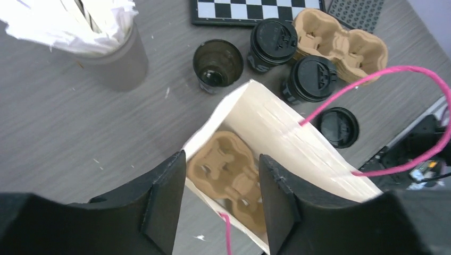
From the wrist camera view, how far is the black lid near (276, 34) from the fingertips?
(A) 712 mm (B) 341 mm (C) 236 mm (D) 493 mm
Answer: B
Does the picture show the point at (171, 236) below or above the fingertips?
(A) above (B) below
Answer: B
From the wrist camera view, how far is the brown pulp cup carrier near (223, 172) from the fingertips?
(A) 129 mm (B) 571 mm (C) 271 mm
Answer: C
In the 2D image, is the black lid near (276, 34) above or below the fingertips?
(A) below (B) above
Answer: B
